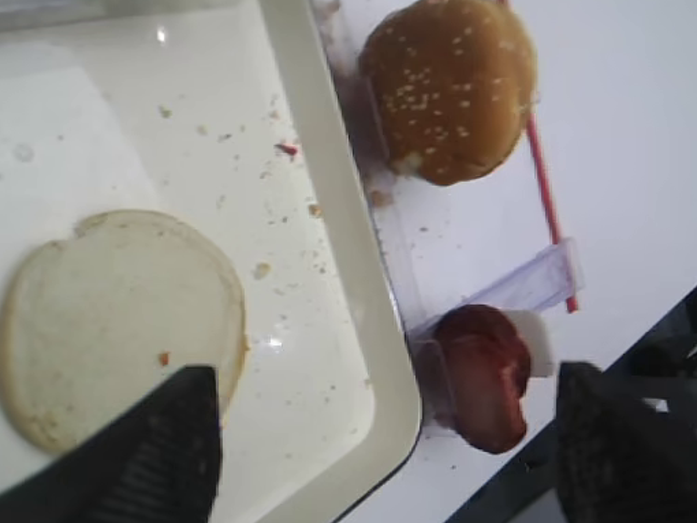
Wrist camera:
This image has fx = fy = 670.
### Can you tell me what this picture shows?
A dark gripper is over an off-white tray with crumbs and a flat, pale round piece that looks like bread, while a sesame-seed bun top and a glossy dark red item sit beside the tray on a white surface.

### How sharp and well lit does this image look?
The scene is brightly lit but rather soft and blurry, with small glints of light on the tray.

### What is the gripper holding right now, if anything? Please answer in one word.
Nothing

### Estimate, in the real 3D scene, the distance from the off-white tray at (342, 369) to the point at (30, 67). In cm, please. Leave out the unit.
18.3

